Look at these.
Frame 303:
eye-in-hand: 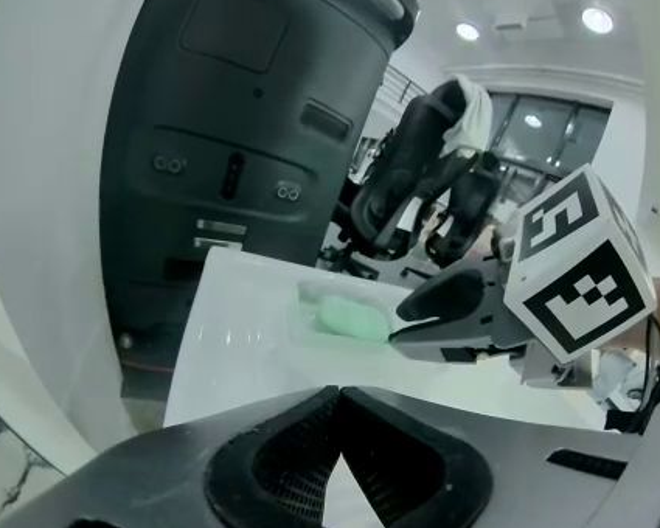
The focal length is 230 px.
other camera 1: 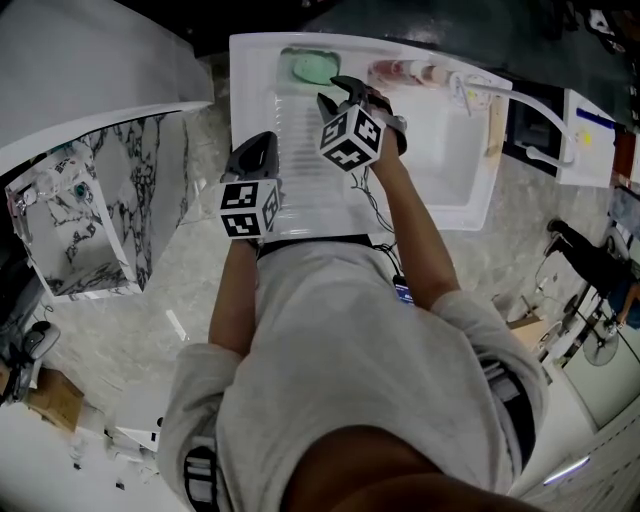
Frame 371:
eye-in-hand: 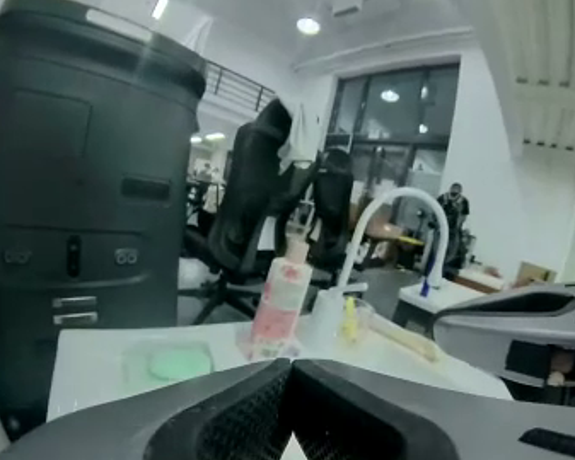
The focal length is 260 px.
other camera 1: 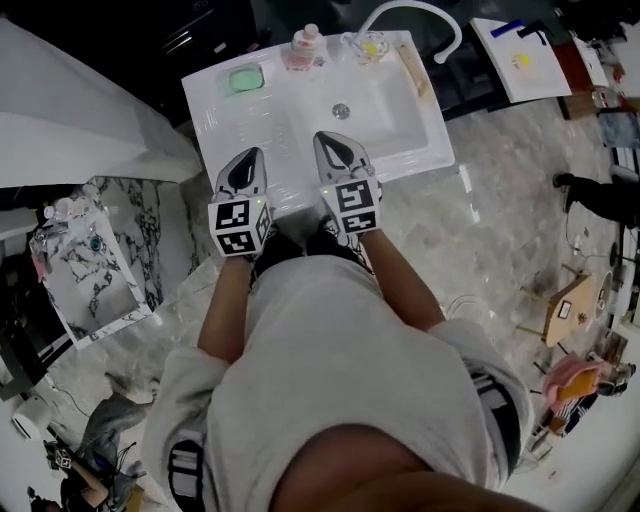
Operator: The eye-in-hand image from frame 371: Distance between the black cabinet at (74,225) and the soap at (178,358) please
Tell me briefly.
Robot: Approximately 350 mm.
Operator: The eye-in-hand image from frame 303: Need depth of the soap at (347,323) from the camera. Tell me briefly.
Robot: I'd say 249 mm.
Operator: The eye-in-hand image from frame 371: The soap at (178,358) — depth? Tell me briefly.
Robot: It's 335 mm away.
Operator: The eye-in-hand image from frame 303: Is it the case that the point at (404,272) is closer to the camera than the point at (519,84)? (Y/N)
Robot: Y
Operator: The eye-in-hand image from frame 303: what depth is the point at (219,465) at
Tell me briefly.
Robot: Estimated at 46 mm.
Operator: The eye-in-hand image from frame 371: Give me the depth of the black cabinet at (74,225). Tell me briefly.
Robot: Maybe 436 mm.
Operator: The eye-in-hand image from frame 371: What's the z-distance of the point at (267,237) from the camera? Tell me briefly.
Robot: Depth: 1217 mm.
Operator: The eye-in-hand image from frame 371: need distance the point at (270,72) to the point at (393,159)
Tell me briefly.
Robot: It's about 3633 mm.
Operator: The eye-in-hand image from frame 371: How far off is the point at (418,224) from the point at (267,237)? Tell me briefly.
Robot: The distance is about 4432 mm.
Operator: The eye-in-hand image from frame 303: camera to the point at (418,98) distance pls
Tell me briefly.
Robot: About 745 mm.
